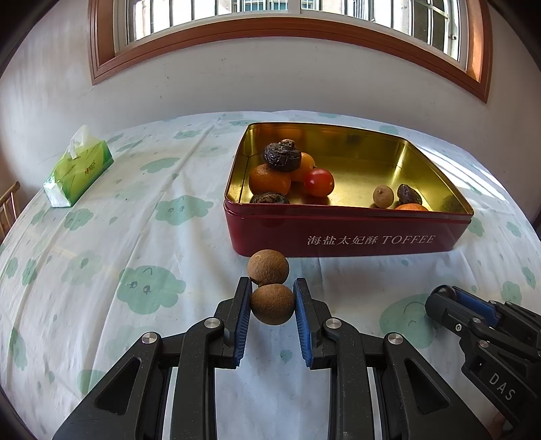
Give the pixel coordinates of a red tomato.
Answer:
[319,182]

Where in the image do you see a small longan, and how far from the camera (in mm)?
(383, 196), 191 mm

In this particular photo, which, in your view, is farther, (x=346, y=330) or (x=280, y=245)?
(x=280, y=245)

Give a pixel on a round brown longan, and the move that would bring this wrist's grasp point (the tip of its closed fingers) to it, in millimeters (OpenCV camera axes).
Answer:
(272, 304), offset (1, 3, -28)

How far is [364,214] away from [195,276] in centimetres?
13.0

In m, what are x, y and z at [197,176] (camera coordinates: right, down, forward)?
(-0.096, -0.068, 0.249)

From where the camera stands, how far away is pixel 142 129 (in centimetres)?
43.4

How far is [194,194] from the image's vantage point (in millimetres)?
222

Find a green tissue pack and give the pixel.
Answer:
(79, 168)

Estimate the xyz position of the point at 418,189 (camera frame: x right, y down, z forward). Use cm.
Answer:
(20.4, -5.6, 23.4)

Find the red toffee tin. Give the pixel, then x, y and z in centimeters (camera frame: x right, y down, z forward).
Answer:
(348, 237), at (5.7, 0.6, 14.6)

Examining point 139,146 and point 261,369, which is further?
point 139,146

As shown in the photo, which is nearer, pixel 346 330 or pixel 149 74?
pixel 346 330

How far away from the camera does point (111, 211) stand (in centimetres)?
20.4

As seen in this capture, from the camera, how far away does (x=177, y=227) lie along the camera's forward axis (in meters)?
0.185

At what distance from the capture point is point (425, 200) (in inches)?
8.55

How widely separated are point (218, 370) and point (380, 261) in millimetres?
148

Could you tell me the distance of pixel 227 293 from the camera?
0.140 metres

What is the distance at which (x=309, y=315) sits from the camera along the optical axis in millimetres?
85

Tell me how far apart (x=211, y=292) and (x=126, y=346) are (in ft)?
0.264

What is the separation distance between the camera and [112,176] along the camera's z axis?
268 millimetres

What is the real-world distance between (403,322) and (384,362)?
0.261 feet
